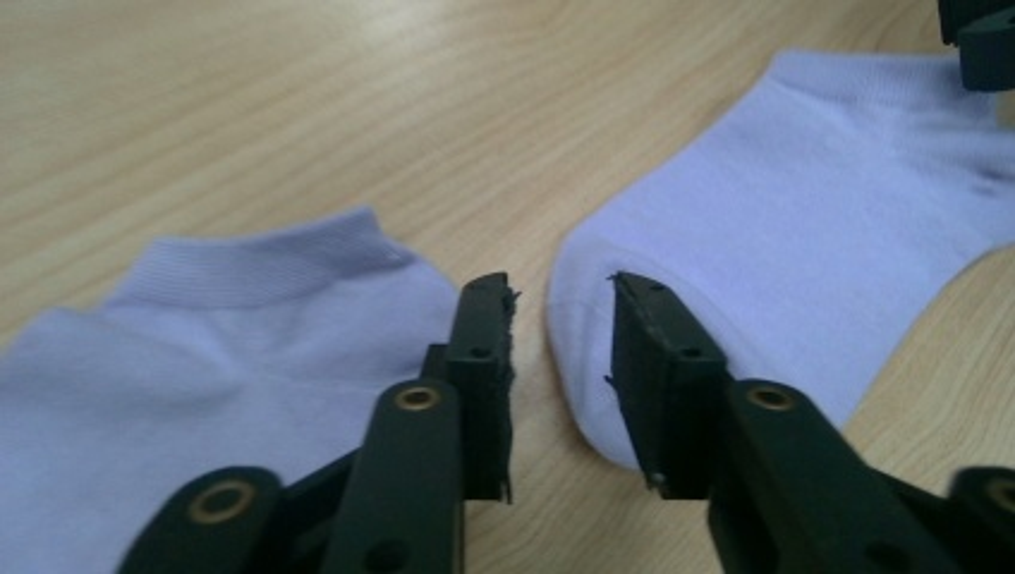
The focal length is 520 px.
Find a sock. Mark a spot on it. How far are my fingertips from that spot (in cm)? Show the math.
Where the fingertips would meet: at (552, 321), depth ≈ 11.4 cm
Sock: at (812, 221), depth ≈ 15.5 cm
Forward = object depth − fingertip depth = 15.5 − 11.4 = 4.1 cm
Right of the fingertips ≈ 8.2 cm
Down from the fingertips ≈ -2.7 cm
Distance = √(forward² + right² + down²) = √(4.1² + 8.2² + (-2.7)²) = 9.6 cm
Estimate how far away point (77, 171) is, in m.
0.144
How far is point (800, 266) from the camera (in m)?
0.148
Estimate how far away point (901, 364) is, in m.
0.141
